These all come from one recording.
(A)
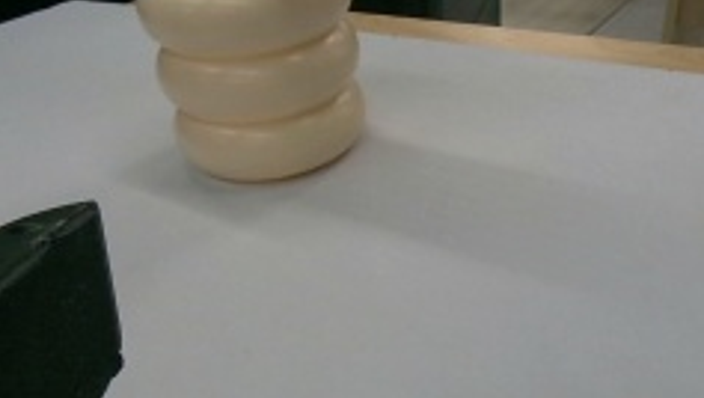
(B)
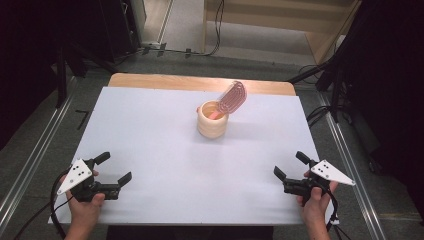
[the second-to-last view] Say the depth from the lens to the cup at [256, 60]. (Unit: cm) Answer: 30.0 centimeters
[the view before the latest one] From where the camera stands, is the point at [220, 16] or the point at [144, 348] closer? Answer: the point at [144, 348]
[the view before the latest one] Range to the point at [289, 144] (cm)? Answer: 32.0 centimeters
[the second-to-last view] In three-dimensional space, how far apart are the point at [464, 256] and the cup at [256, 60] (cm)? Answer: 13.0 centimeters
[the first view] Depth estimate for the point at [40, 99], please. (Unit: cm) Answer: 47.1 centimeters
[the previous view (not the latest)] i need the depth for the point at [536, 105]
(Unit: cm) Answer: 37.3 centimeters
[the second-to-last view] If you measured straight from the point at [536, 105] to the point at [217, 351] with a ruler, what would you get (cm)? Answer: 23.6 centimeters
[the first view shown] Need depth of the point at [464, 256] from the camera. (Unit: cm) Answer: 26.2 centimeters
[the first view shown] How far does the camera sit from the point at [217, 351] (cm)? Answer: 23.3 centimeters
